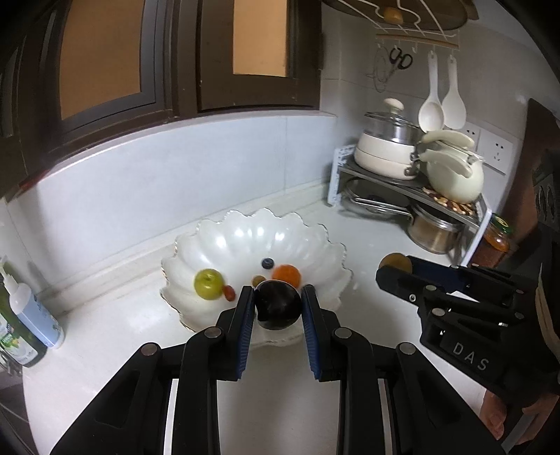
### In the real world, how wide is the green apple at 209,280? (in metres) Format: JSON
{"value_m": 0.046}

